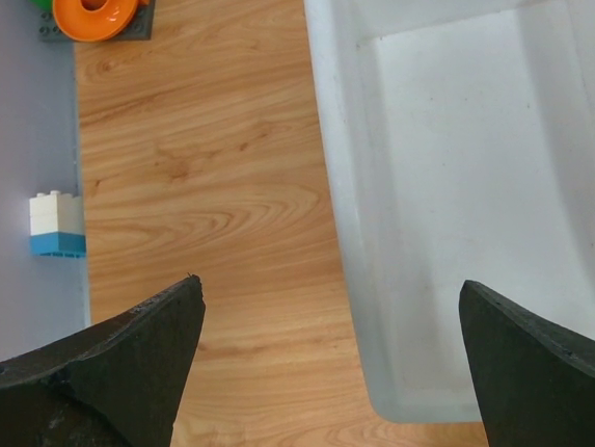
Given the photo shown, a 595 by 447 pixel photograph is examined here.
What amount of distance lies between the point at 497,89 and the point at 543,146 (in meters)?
0.030

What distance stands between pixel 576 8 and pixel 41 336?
50.2 cm

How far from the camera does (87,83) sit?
19.36 inches

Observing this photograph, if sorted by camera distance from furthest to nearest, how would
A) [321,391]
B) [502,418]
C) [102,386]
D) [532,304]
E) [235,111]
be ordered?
1. [235,111]
2. [321,391]
3. [532,304]
4. [502,418]
5. [102,386]

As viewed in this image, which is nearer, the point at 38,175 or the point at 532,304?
the point at 532,304

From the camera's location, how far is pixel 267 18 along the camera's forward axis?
445mm

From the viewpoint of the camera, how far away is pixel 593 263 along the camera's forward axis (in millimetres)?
160

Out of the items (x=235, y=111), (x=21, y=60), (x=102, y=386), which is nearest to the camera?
(x=102, y=386)

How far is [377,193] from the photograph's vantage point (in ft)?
0.584

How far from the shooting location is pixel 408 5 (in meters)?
0.178

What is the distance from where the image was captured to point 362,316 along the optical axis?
142 millimetres

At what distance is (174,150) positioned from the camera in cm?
45.3

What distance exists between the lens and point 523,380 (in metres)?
0.095

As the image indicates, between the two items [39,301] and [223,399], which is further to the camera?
[39,301]

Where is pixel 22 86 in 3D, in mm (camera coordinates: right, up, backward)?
(-280, 139, -485)

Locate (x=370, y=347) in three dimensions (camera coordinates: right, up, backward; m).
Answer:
(0.024, -0.041, -0.146)

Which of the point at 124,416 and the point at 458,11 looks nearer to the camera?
the point at 124,416

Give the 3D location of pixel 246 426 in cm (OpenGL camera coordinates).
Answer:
(-4.5, -18.1, -39.8)

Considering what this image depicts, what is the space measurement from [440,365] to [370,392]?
37 millimetres

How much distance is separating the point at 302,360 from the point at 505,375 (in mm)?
302

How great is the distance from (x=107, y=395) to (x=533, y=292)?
0.150 m

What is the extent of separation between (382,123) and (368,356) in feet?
0.322

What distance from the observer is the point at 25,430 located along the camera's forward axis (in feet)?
0.214
